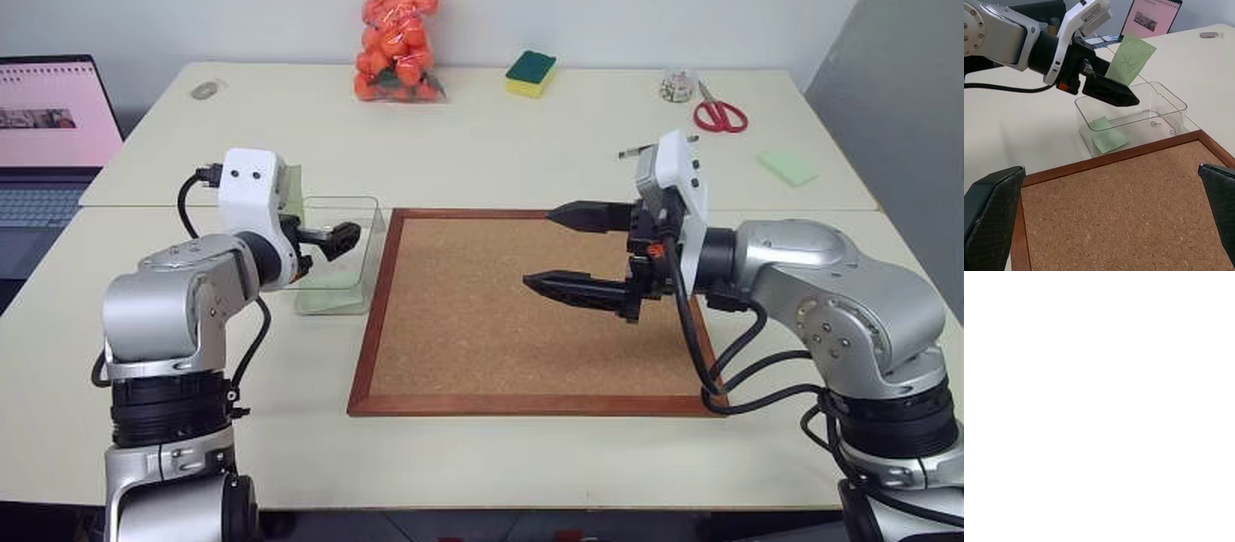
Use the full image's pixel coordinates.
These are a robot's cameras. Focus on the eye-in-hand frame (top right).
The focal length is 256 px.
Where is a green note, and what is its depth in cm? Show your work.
Pixel: (1129, 58)
Endpoints: (1115, 53), (1142, 68)
Apparent size = √((1142 − 1115)² + (68 − 53)²) = 31 px
True size ≈ 4.0 cm
Distance = focal length × true size / apparent size = 256 × 4.0 / 31 = 33.0 cm
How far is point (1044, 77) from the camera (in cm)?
31.2
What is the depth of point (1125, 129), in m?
0.377
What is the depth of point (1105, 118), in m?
0.434
